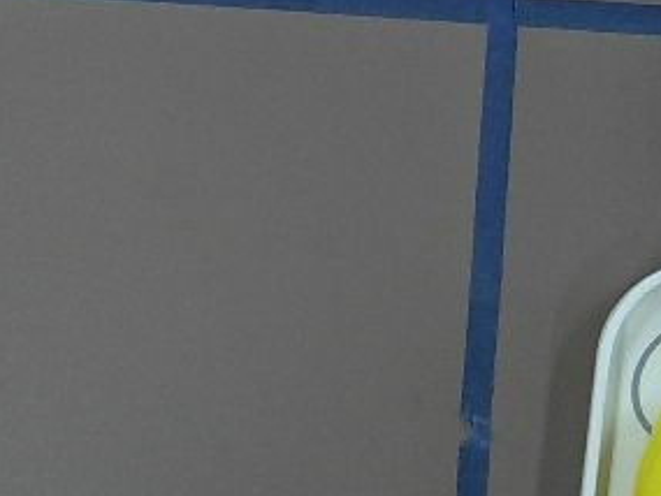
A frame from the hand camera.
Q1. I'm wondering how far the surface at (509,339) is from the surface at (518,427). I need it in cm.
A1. 2.9 centimetres.

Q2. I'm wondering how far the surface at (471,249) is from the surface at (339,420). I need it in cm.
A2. 7.0 centimetres.

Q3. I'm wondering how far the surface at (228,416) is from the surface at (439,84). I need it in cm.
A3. 12.8 centimetres.

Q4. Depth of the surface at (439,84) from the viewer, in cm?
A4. 34.8 centimetres.

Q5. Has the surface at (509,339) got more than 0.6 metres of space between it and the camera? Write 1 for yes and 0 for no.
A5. 0

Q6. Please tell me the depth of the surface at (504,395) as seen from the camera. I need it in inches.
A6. 14.0 inches.

